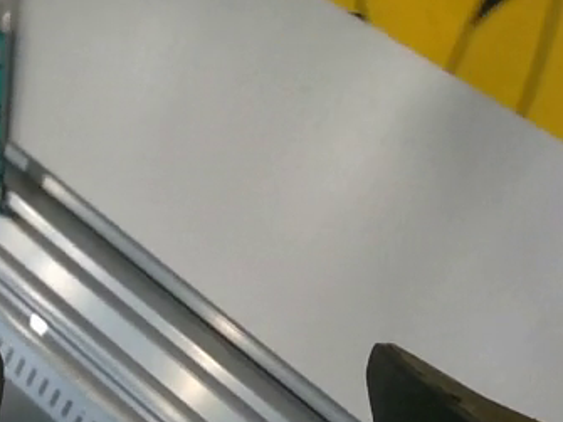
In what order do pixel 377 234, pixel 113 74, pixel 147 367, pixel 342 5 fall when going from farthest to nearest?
pixel 147 367
pixel 113 74
pixel 377 234
pixel 342 5

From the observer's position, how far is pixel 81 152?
36.9 cm

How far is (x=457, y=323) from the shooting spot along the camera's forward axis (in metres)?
0.317

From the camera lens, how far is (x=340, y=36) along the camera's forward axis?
302 mm

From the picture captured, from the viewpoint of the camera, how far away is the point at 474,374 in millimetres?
320

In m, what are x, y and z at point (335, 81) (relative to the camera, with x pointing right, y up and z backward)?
(0.023, 0.058, -0.308)

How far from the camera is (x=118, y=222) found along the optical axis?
14.66 inches

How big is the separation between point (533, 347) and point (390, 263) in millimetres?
73

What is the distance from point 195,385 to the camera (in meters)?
0.382

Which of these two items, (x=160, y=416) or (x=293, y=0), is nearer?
(x=293, y=0)

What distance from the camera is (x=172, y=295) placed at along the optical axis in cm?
37.4

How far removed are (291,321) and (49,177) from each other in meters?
0.168

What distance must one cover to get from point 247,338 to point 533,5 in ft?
0.687

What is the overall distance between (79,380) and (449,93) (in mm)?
284

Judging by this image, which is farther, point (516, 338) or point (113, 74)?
point (113, 74)

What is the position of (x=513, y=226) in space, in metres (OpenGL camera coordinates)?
(0.099, -0.007, -0.297)

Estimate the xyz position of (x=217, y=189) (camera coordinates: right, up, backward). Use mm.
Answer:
(-34, 11, -344)

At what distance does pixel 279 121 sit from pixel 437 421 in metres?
0.228

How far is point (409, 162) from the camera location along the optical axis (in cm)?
30.6

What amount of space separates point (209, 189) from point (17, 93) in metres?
0.133

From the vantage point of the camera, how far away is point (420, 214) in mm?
310

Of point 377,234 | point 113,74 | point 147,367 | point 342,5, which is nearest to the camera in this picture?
point 342,5

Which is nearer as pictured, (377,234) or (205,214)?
(377,234)
